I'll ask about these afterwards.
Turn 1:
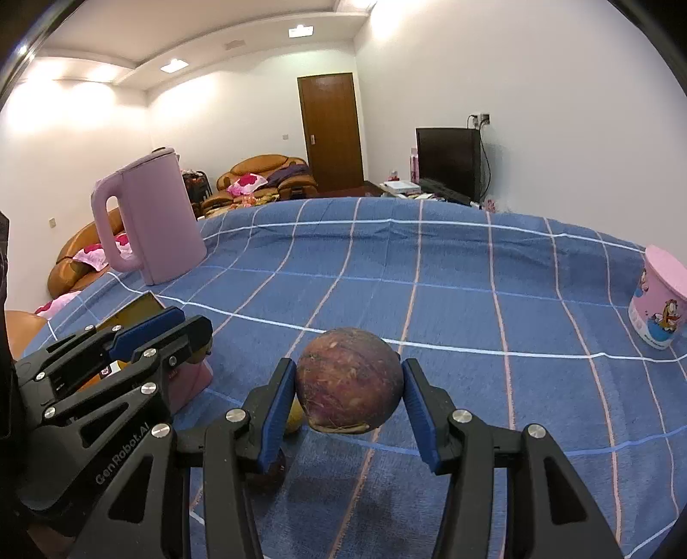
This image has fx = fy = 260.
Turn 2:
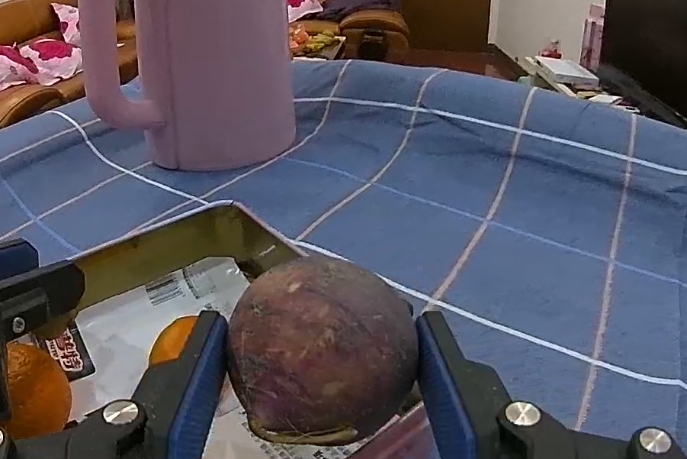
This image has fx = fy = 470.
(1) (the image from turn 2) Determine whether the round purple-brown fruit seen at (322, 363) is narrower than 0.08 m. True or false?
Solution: true
